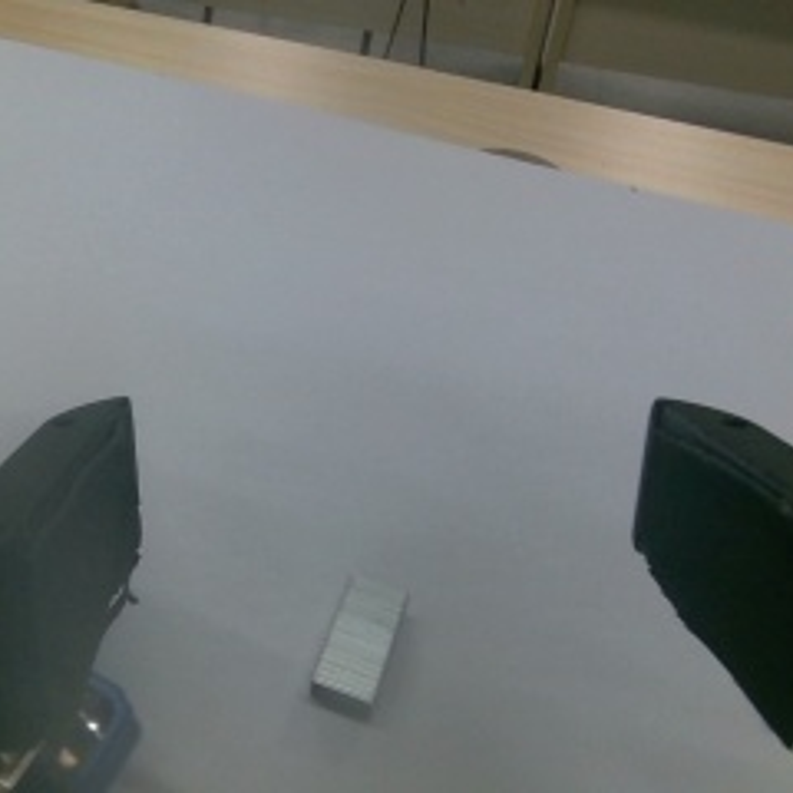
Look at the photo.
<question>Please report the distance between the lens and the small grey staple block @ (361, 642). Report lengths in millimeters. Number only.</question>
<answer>142</answer>
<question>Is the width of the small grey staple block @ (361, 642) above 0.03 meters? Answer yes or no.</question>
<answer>no</answer>
